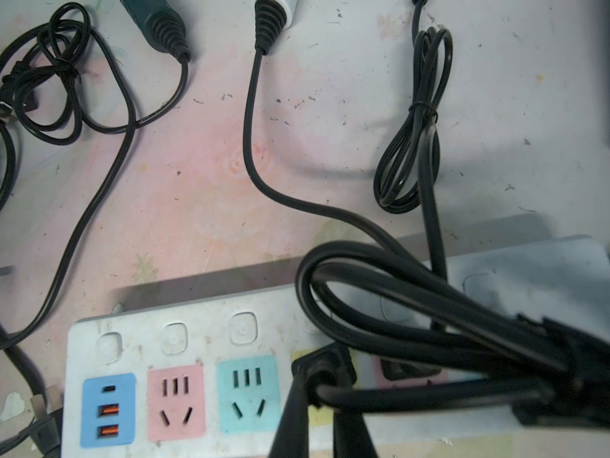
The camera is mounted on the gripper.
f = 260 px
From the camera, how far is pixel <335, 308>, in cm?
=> 9.3 centimeters
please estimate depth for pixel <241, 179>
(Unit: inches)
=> 7.7 inches
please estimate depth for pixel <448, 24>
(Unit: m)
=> 0.192 meters
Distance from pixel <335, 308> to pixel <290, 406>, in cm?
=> 3.2 centimeters
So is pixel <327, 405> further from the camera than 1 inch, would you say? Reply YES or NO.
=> YES
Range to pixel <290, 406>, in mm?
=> 74 millimeters
